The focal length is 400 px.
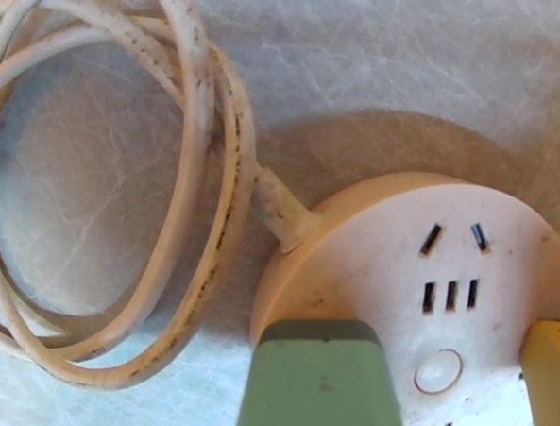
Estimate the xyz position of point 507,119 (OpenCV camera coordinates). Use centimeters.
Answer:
(7.2, -3.2, 11.0)

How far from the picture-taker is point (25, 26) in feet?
0.33

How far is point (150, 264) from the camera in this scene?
10.8cm

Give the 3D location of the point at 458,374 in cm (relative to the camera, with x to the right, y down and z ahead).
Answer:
(4.8, 4.3, 9.3)

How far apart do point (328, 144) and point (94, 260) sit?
0.260 ft

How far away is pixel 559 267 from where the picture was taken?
0.294 ft

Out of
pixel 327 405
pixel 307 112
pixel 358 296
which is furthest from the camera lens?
pixel 307 112

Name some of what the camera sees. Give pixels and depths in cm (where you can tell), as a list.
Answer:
- green plug (319, 404): 5.5 cm
- socket (460, 253): 8.7 cm
- cord (199, 131)

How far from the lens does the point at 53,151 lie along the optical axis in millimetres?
108

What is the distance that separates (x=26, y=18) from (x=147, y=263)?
0.10m

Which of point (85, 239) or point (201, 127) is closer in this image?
point (201, 127)

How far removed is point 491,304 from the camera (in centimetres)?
9.0

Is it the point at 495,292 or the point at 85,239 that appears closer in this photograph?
the point at 495,292

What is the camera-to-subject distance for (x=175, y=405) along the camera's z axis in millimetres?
125

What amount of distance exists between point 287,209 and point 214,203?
2.5 centimetres

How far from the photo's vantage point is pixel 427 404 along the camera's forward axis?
94 millimetres

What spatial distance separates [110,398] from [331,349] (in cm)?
9.9

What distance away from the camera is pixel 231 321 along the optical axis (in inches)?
4.72
